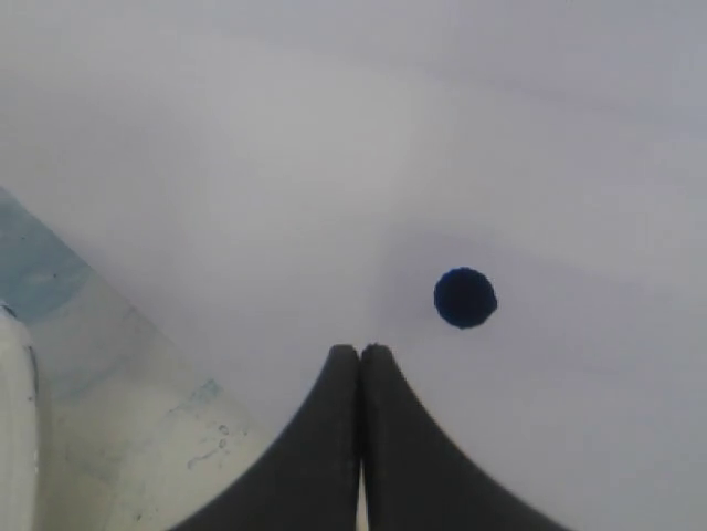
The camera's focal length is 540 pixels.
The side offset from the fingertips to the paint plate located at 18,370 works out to 7.8 centimeters to the left.
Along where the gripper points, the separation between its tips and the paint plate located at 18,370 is 0.7 centimeters.
